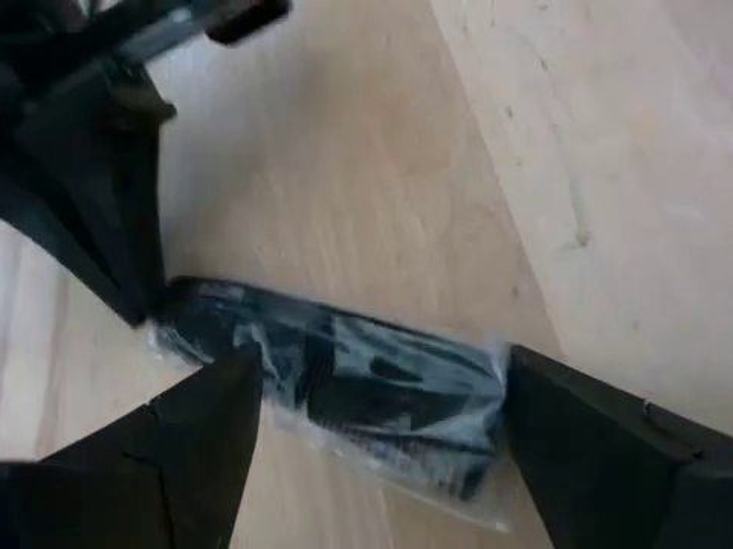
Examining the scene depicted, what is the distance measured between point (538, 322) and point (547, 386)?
0.055ft

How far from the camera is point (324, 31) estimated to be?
15.6 centimetres

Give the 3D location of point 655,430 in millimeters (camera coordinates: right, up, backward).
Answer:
(39, -21, -69)

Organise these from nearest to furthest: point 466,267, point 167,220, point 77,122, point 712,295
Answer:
point 712,295 → point 466,267 → point 77,122 → point 167,220

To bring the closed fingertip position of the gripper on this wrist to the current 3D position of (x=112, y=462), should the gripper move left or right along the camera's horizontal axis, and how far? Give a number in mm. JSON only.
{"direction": "left", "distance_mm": 32}

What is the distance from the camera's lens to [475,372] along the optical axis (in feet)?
0.337

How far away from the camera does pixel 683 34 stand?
0.102 metres

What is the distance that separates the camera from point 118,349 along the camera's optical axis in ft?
0.544

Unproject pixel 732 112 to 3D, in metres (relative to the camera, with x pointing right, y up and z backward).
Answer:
(0.065, 0.029, -0.094)

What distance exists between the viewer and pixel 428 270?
11.5 centimetres

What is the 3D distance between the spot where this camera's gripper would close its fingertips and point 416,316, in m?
0.014

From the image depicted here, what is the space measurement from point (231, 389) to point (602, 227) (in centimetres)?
7.5

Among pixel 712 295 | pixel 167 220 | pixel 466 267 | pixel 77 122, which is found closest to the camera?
pixel 712 295

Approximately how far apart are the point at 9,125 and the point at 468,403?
141 millimetres

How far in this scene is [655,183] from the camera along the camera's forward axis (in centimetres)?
9.7

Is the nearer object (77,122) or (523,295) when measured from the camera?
(523,295)

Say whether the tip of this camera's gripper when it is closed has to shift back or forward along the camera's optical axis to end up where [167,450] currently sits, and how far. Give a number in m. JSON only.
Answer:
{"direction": "back", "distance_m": 0.049}

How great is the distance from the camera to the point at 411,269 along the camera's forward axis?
118mm

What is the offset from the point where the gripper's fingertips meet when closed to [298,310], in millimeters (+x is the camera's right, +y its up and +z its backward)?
(-21, 10, -21)

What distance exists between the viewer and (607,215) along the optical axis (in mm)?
99

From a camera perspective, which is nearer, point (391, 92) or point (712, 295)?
point (712, 295)

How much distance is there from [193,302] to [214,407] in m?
0.084

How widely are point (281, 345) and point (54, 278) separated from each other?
0.134 metres

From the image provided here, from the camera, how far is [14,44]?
0.420 feet

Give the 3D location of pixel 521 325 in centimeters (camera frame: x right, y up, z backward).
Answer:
(3.1, -1.0, -10.2)

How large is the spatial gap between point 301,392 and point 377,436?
23 millimetres
